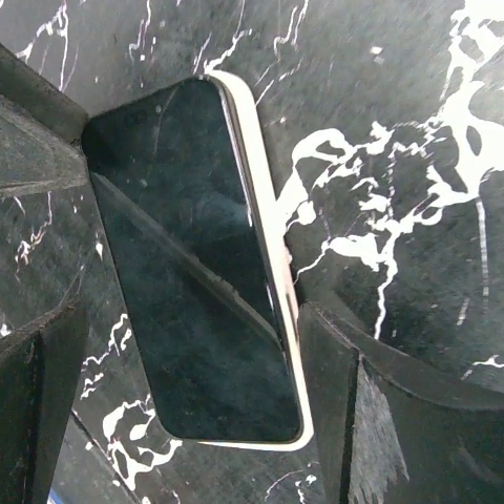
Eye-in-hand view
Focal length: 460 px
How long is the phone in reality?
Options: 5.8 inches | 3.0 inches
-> 5.8 inches
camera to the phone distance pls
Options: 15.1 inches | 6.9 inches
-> 6.9 inches
